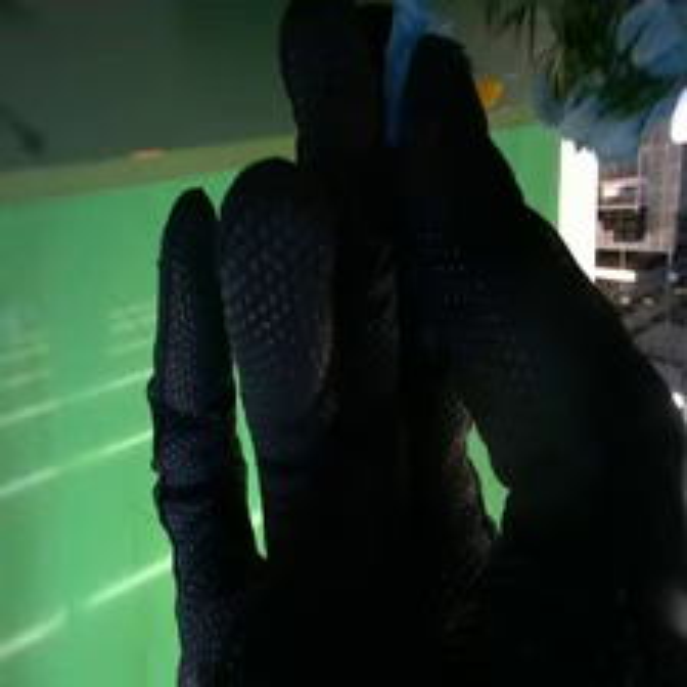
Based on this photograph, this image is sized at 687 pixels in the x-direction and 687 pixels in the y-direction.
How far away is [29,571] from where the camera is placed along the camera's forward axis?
0.409 m

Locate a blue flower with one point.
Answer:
[403,65]
